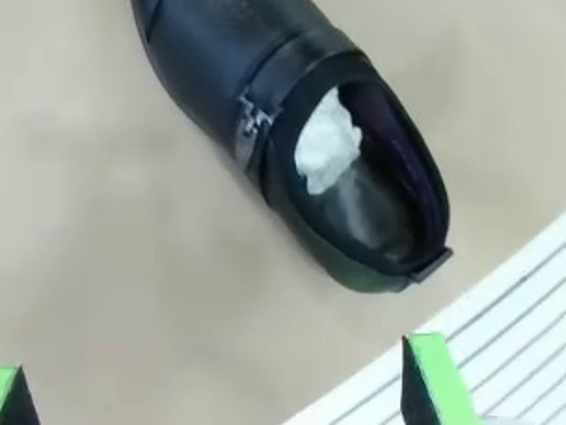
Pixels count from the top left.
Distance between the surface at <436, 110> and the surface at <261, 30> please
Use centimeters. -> 15.5
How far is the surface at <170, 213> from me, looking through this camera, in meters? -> 0.391
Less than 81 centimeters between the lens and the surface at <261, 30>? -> yes
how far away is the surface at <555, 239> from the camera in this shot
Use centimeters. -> 62.1
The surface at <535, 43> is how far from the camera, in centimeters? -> 45.3
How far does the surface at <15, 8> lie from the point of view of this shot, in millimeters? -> 358
